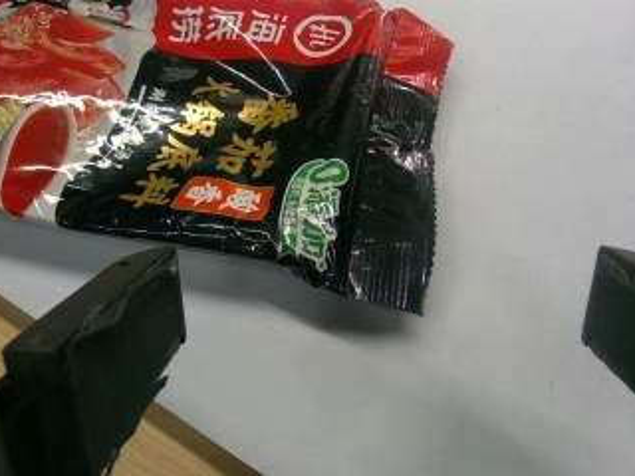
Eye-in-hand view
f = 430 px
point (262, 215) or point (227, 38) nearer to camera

point (262, 215)

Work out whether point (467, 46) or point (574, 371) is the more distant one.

point (467, 46)

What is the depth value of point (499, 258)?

16.5 centimeters

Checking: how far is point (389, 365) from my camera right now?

14.5 centimeters

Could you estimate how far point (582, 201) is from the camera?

17.9 centimeters

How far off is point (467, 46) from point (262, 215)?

17.8 centimeters

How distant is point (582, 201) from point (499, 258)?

5.1 centimeters

